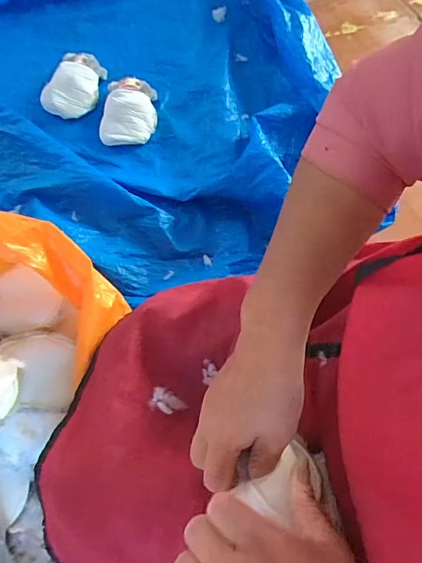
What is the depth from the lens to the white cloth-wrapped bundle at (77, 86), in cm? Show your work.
Edge pixels: (93, 55), (54, 115)
Real size parallel to the image plane ≈ 17.5 cm
Size in pixels = √((93 − 54)² + (115 − 55)²) = 72 px
Focal length ≈ 410 px
Depth = focal length × real size / size in pixels = 410 × 17.5 / 72 = 99.7 cm
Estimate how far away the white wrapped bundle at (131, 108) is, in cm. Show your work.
Edge pixels: (128, 77), (128, 145)
Real size parallel to the image plane ≈ 16.4 cm
Size in pixels = 145 − 77 = 68 px
Depth = focal length × real size / size in pixels = 410 × 16.4 / 68 = 98.9 cm
